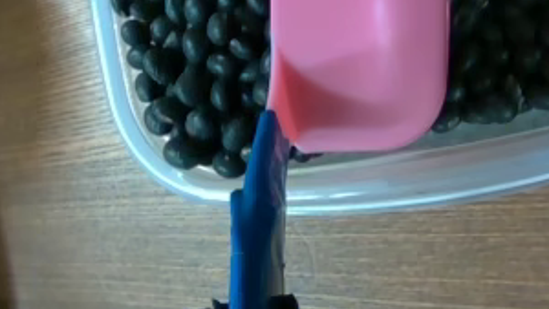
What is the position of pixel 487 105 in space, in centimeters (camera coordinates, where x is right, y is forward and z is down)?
(5.7, 15.9, -1.3)

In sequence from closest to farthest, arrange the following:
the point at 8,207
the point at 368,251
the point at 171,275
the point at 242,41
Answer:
1. the point at 242,41
2. the point at 368,251
3. the point at 171,275
4. the point at 8,207

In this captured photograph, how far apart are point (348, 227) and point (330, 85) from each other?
0.107 m

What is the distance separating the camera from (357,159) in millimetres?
151

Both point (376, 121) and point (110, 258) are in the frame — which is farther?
point (110, 258)

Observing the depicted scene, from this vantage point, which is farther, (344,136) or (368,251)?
(368,251)

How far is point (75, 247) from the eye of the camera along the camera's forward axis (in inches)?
11.69

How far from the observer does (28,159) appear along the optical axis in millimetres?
307

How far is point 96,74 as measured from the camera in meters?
0.279

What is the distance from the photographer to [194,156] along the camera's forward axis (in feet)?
0.542

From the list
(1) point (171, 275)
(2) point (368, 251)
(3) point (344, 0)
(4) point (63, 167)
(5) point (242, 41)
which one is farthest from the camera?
(4) point (63, 167)

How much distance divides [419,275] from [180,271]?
0.352 feet

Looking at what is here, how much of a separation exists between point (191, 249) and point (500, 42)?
158 mm

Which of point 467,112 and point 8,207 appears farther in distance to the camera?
point 8,207

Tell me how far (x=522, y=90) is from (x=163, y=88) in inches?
3.86

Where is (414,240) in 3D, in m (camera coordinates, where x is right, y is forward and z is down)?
(0.050, 0.215, 0.031)

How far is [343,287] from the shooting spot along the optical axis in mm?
230

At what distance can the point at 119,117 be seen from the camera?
176 mm

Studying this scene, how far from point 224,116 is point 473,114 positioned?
0.068m

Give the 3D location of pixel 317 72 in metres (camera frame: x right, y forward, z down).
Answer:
(0.009, 0.129, -0.018)

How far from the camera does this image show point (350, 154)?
0.153 meters

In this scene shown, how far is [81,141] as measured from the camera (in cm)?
28.8

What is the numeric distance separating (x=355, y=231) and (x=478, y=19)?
9.4cm
